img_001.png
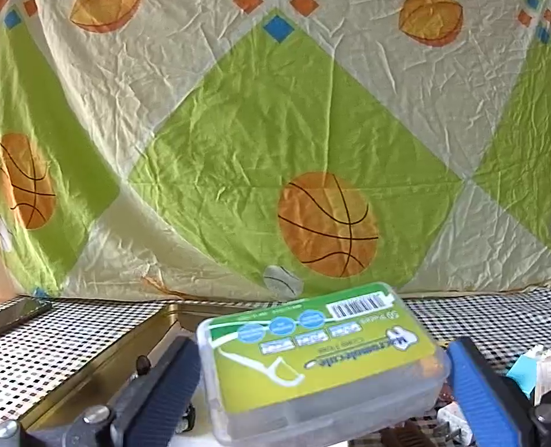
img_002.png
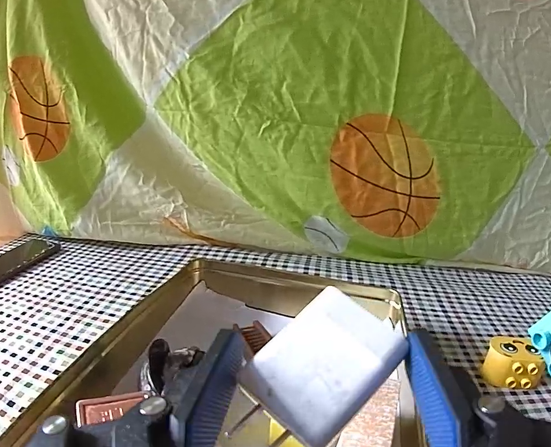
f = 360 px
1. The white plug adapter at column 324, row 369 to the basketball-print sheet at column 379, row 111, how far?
38 cm
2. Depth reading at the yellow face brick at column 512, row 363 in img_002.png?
23 cm
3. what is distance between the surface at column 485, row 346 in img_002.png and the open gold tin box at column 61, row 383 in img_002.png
36 cm
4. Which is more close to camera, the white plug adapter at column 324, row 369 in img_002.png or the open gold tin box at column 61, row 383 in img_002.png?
the white plug adapter
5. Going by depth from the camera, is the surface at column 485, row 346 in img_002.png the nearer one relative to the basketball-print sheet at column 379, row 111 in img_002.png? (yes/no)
yes
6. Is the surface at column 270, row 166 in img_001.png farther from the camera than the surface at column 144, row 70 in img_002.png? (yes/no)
yes
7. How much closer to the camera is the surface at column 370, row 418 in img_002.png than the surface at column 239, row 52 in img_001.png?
34 cm
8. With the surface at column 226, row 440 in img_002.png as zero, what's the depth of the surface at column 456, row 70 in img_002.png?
21 cm
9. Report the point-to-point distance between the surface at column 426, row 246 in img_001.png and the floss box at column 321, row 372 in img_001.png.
50 cm
